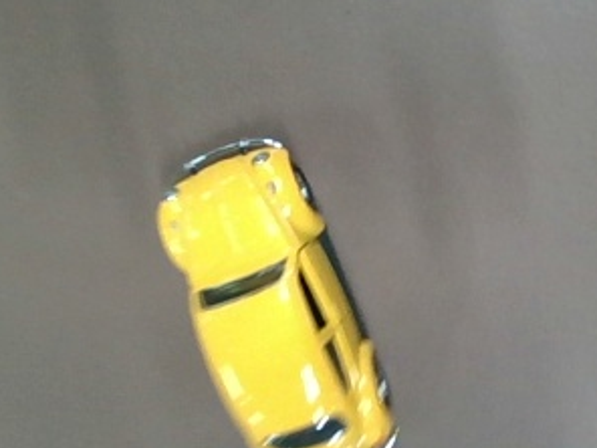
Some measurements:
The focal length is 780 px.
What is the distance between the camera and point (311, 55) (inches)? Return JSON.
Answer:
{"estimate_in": 9.8}
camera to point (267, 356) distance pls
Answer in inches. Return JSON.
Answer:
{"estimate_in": 8.9}
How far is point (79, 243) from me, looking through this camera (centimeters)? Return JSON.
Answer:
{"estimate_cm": 27.3}
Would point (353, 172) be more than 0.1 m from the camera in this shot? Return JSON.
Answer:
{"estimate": true}
